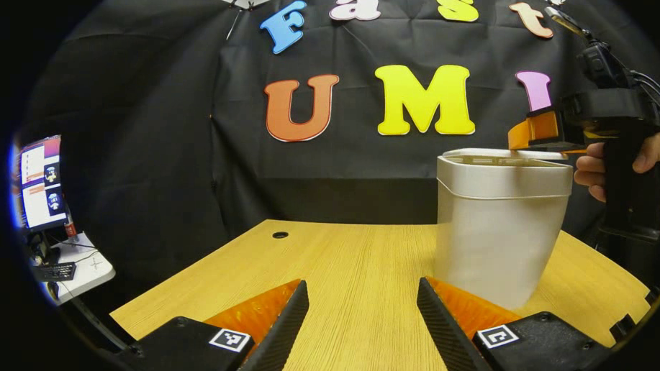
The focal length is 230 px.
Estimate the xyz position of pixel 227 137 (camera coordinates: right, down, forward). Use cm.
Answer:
(-41.5, -21.4, 83.9)

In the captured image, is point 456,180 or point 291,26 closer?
point 456,180

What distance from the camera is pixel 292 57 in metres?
0.77

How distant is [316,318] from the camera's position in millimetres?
298

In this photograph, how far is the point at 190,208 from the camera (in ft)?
2.49

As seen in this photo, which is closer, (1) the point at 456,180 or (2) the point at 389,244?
(1) the point at 456,180

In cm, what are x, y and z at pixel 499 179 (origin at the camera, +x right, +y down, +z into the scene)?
(18.6, -0.9, 20.5)

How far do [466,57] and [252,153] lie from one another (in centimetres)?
92.3

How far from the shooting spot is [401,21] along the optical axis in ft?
2.17

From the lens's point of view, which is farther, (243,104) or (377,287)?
(243,104)

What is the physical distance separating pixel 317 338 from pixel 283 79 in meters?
0.89

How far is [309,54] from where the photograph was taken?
2.463 feet

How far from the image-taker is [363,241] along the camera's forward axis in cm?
58.3

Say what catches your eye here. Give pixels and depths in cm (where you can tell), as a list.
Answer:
- wooden desktop (353, 269): 44.2 cm
- screen (42, 182)
- garbage bin (500, 226): 21.5 cm

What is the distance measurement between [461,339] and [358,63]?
0.87m

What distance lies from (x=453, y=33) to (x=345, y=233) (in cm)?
94.4

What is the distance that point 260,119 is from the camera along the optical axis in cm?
81.8

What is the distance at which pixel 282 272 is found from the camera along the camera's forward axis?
445mm
